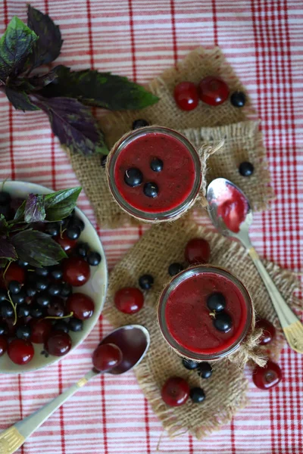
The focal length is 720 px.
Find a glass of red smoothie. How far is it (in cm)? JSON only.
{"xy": [154, 173], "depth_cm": 48.3}
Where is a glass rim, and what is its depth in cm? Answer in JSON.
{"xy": [142, 212], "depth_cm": 48.8}
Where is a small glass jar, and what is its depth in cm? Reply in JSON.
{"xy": [198, 317], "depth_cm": 48.3}
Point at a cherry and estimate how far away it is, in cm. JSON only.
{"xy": [175, 391], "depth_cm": 53.2}
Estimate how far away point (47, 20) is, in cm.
53.3
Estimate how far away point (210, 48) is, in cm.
55.3
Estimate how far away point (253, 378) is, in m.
0.542
